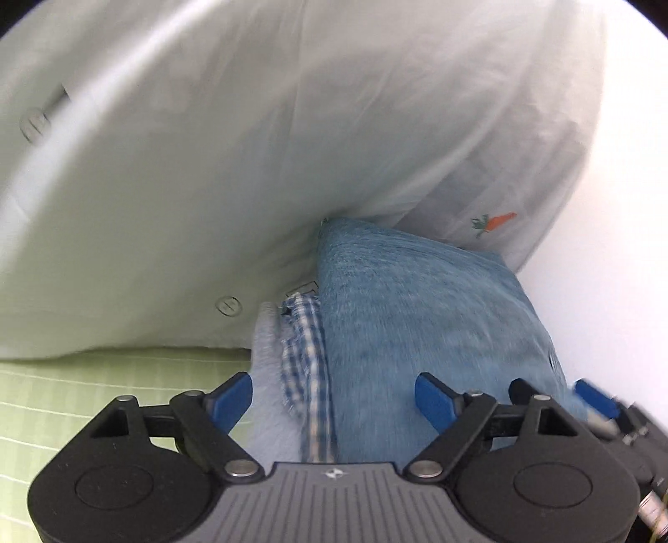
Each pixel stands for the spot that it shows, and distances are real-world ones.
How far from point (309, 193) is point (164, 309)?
18.7 cm

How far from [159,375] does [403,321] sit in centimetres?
32.1

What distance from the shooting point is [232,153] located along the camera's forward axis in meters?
0.210

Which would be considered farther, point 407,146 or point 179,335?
point 179,335

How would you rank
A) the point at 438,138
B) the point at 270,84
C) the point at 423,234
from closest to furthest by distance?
the point at 270,84, the point at 438,138, the point at 423,234

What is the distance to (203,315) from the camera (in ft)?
1.007

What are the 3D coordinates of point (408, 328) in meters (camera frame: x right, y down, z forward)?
(0.049, 0.016, 0.186)

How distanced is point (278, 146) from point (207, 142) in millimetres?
55

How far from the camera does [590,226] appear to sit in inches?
10.19

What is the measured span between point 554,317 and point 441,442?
33.7 centimetres

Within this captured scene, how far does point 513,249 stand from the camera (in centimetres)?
34.8

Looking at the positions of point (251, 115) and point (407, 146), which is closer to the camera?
point (251, 115)

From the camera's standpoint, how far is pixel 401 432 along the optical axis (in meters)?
0.136

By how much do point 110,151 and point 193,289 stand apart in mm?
150

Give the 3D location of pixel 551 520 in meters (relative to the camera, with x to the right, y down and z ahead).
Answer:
(0.041, 0.040, 0.035)

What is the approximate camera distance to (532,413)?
0.253 feet

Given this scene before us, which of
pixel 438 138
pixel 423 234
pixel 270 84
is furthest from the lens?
pixel 423 234

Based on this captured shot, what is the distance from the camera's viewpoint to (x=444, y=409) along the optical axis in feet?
0.358

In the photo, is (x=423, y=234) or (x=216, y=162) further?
(x=423, y=234)

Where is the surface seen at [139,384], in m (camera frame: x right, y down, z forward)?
(-0.238, 0.103, 0.329)

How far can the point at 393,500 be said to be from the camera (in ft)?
0.163

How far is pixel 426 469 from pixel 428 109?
0.870 ft

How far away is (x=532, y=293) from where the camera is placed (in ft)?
1.102
